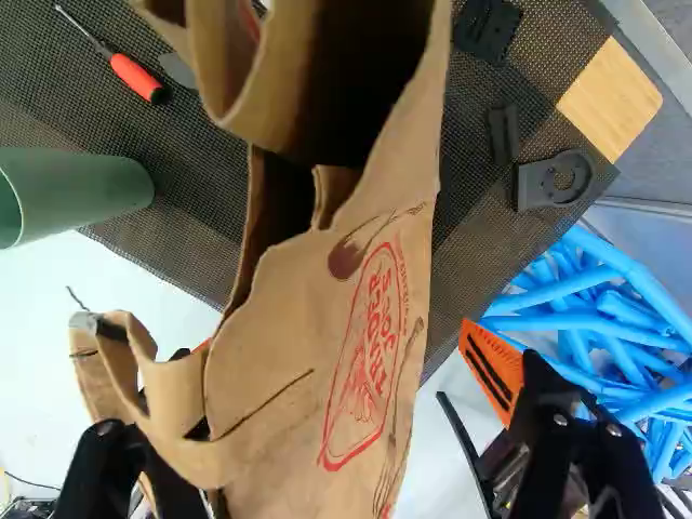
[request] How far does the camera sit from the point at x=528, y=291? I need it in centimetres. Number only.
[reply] 94.8
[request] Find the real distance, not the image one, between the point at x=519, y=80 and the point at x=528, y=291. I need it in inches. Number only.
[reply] 32.8
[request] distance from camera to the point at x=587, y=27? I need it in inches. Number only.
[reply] 11.4
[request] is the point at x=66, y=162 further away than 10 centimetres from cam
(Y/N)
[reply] Y.
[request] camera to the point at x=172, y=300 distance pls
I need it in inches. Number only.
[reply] 43.9
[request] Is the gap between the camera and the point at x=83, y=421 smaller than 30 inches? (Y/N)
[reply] N.
